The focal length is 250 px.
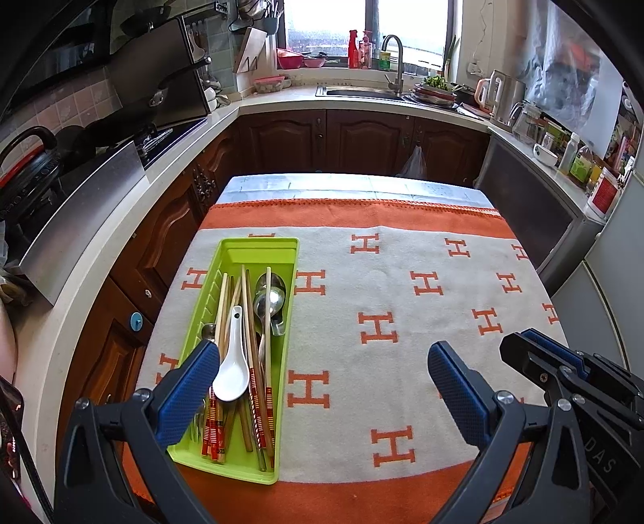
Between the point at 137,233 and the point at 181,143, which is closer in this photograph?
the point at 137,233

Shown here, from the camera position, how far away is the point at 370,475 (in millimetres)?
185

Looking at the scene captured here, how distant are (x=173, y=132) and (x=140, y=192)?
1.336ft

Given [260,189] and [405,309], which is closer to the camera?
[405,309]

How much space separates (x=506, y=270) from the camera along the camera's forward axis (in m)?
0.361

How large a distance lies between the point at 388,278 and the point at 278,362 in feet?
0.633

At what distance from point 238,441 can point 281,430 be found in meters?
0.049

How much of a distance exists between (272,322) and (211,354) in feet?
0.587

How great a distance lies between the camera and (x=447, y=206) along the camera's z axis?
0.479 meters

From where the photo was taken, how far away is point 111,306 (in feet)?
0.995

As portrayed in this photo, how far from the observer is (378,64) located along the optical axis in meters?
1.017

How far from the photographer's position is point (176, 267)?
528mm

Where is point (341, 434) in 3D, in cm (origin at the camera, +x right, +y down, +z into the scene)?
(2.2, 16.6, 21.8)

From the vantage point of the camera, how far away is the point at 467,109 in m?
0.935

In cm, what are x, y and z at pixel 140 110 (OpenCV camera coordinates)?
(-48.8, -44.2, 42.3)

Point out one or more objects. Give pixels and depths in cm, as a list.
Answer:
- green tray (257, 247): 34.9 cm
- sink (362, 92): 97.6 cm
- white spoon (231, 375): 23.9 cm

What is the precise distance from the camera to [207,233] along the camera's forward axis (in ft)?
1.364

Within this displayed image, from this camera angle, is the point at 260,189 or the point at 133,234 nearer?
the point at 133,234
